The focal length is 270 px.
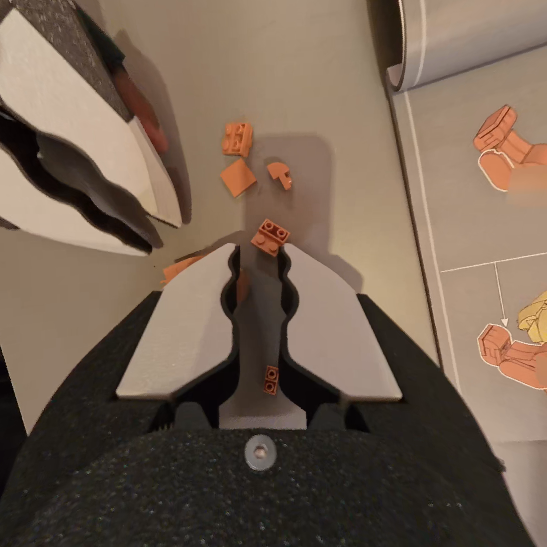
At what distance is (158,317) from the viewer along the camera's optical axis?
3.23 inches

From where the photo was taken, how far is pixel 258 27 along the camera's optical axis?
14.1 cm

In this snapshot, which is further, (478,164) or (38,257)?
(38,257)

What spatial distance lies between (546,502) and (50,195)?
0.935ft

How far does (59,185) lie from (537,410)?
0.256 metres

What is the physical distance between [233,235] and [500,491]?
0.458 ft

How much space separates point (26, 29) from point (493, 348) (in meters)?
0.230

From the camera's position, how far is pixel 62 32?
8.2cm

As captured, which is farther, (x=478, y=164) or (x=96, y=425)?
(x=478, y=164)

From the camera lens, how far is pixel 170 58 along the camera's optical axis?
0.150 metres

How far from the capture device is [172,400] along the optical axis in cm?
6.2

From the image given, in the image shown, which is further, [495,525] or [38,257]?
[38,257]

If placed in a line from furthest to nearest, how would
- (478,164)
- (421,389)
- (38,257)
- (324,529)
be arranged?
(38,257), (478,164), (421,389), (324,529)

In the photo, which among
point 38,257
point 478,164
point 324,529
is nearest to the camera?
point 324,529

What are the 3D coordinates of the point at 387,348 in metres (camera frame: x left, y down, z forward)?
(-0.031, 0.021, 0.078)

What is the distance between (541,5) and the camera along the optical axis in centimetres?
9.9

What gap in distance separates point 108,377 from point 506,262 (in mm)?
171

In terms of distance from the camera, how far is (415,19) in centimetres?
10.2

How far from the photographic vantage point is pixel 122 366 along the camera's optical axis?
0.067 m

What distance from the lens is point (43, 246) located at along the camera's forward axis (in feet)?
0.592

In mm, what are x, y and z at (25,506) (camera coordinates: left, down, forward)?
(42, 39, 45)

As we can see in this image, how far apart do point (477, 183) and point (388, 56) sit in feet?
0.251

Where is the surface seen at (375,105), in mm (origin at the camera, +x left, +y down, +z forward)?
(-51, -86, 138)
